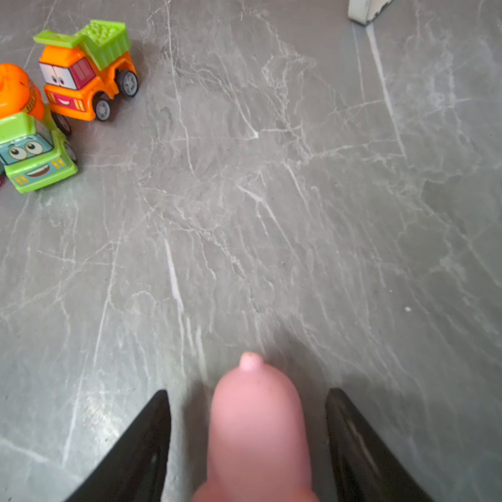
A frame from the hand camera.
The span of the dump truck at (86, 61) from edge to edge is 4.4 cm.
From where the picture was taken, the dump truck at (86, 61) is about 13.6 cm away.
